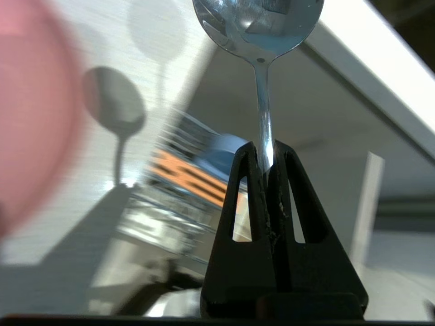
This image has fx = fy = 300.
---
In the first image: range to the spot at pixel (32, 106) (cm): 21.8
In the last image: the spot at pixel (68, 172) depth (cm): 21.9
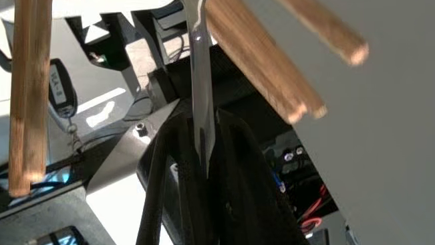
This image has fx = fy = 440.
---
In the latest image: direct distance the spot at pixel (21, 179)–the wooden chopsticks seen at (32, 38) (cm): 4.8
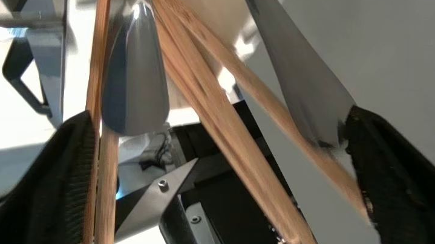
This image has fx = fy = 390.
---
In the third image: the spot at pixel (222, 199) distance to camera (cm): 39.9
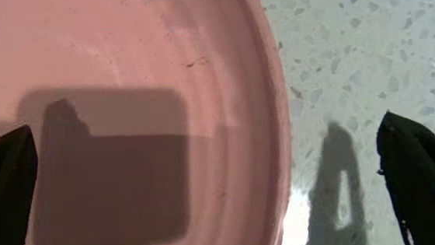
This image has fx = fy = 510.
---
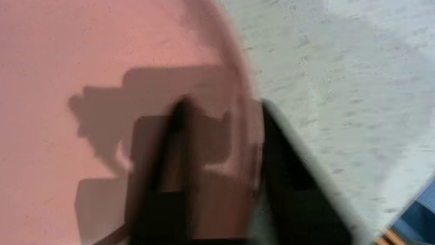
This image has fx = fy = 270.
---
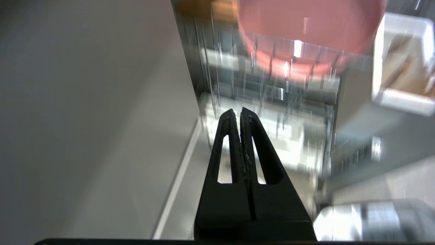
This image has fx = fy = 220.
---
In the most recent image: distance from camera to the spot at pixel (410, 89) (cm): 29.5
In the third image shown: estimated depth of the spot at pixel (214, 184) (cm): 40.6
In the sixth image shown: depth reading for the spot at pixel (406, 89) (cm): 29.7
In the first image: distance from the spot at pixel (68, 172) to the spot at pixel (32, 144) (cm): 3.0
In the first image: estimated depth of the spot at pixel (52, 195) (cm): 21.3
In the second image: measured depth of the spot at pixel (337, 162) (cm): 17.6
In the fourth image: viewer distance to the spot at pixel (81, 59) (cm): 16.2
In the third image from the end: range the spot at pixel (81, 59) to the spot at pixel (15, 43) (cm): 2.5
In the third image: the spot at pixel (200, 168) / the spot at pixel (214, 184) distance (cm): 3.2
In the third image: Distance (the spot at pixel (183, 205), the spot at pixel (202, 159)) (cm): 6.6
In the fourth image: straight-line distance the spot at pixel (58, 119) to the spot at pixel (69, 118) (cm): 0.4
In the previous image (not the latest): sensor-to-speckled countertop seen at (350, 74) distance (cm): 13.5
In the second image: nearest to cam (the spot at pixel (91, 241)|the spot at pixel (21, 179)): spot at pixel (21, 179)
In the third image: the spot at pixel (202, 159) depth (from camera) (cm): 45.1
